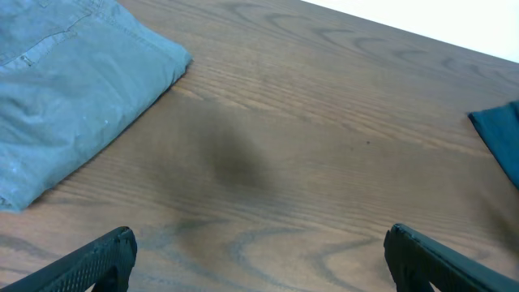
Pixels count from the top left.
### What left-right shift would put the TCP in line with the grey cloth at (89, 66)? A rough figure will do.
left: 23 cm

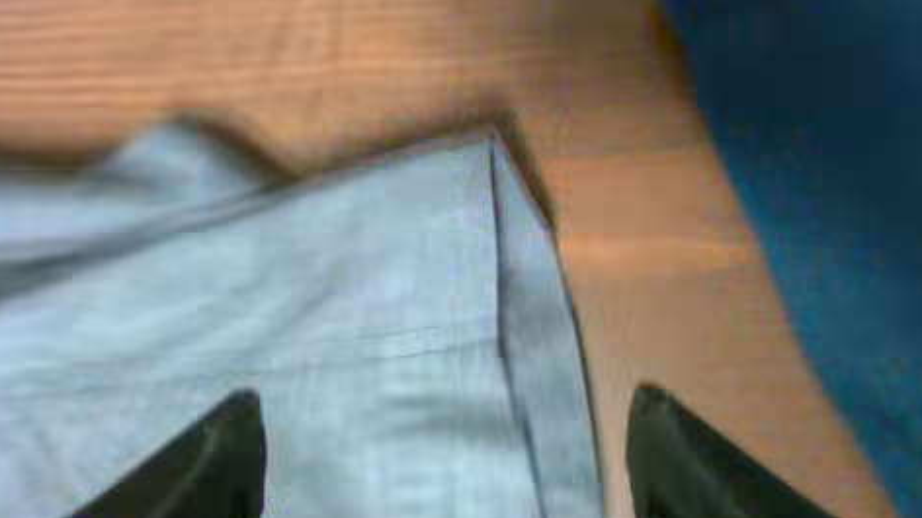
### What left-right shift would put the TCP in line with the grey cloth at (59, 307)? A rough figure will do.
left: 16 cm

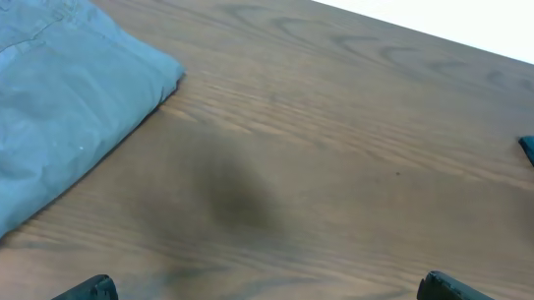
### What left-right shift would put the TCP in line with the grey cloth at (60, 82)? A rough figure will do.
left: 23 cm

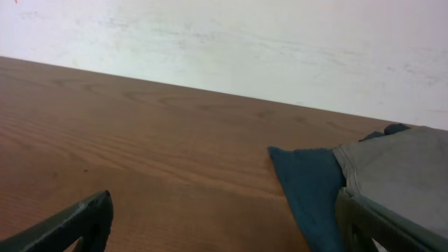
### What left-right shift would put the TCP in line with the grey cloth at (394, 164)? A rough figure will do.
right: 26 cm

